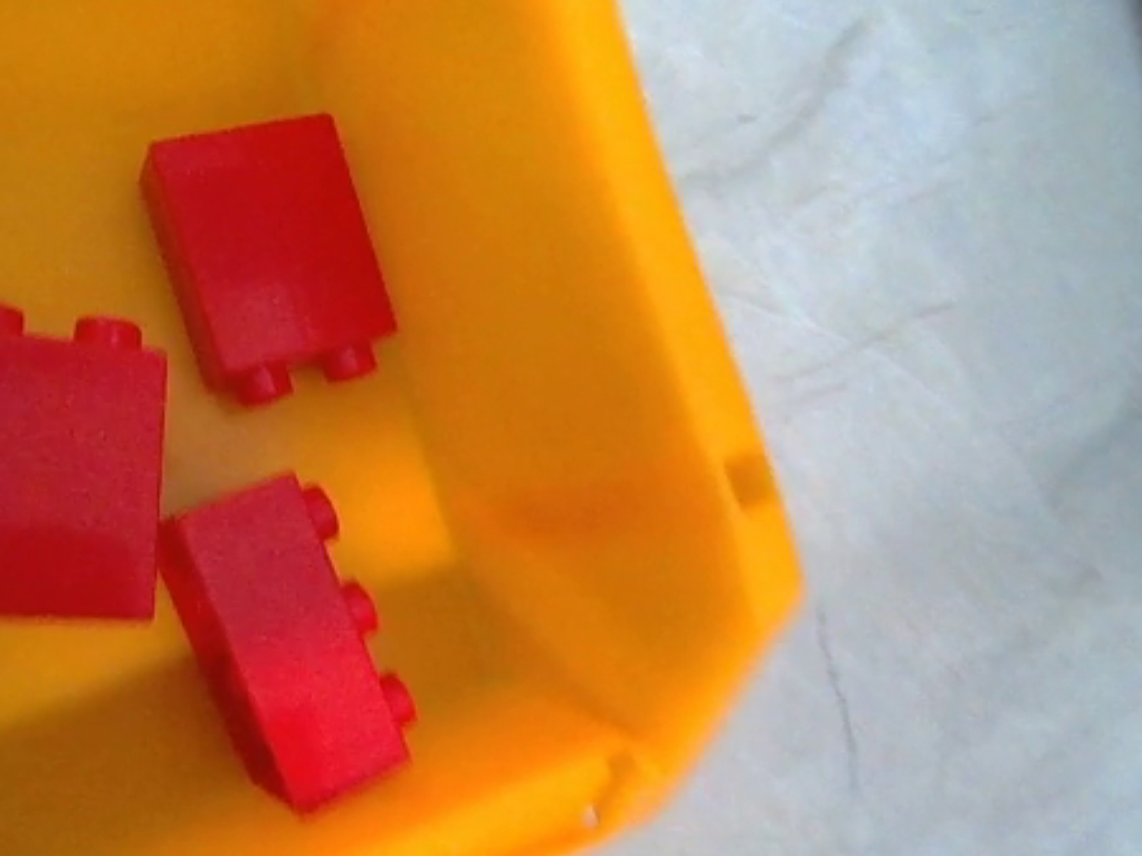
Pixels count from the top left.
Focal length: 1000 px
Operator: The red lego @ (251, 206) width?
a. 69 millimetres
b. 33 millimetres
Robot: b
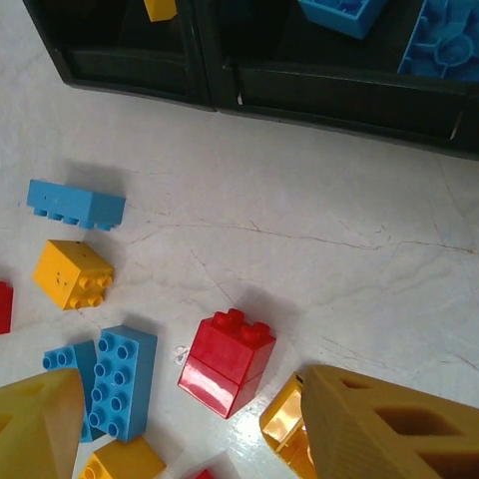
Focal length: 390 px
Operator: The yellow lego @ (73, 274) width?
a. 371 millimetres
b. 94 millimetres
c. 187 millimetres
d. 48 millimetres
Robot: d
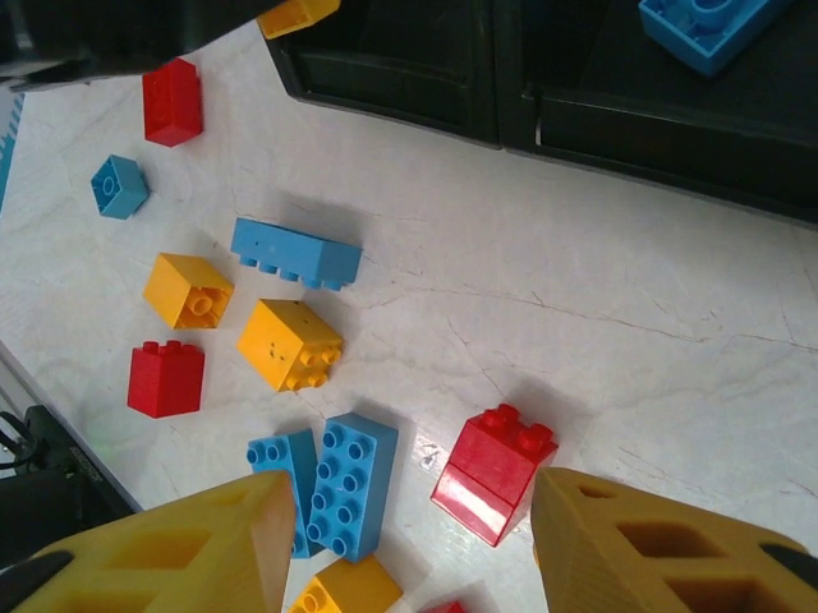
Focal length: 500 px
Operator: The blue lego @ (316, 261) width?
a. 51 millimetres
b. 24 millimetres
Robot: b
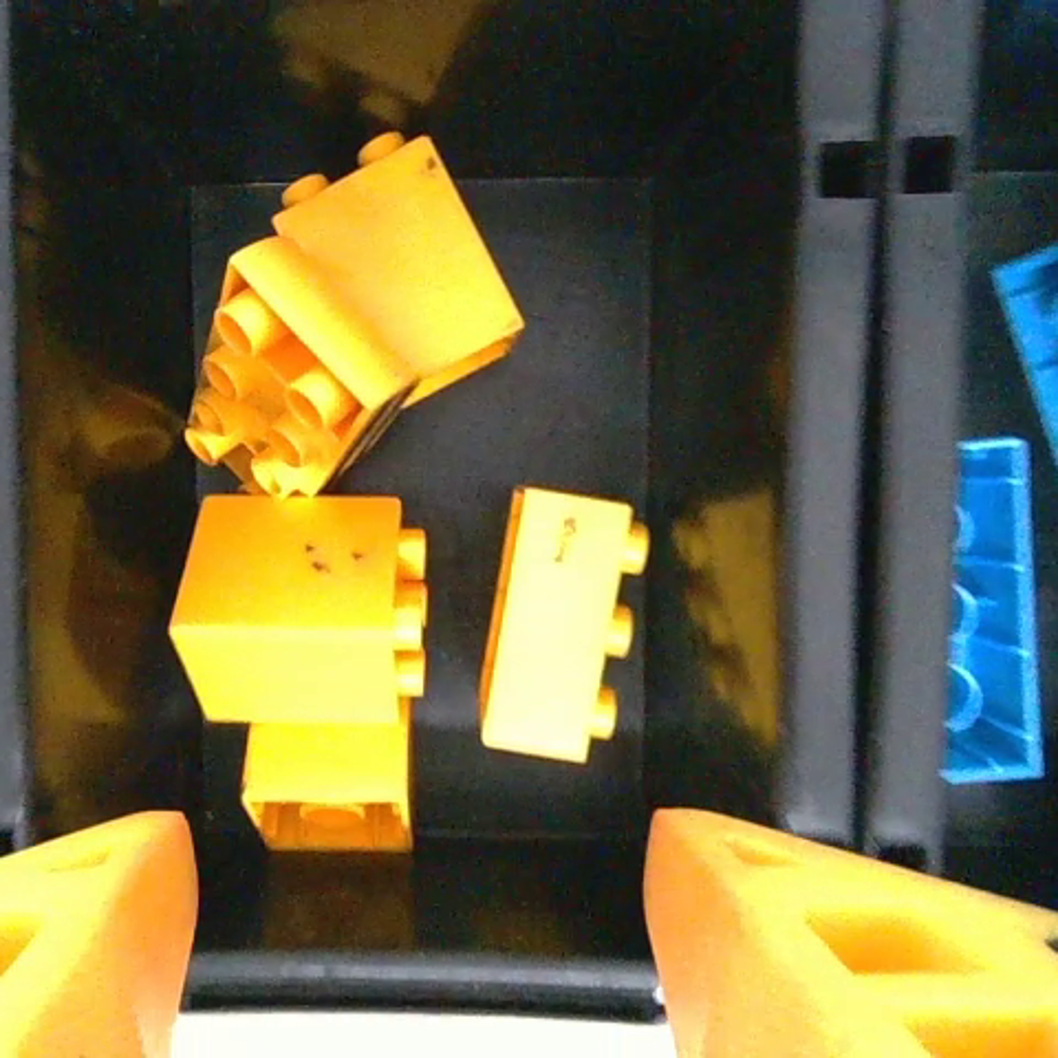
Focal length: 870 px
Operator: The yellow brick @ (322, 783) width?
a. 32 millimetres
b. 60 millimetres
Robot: a
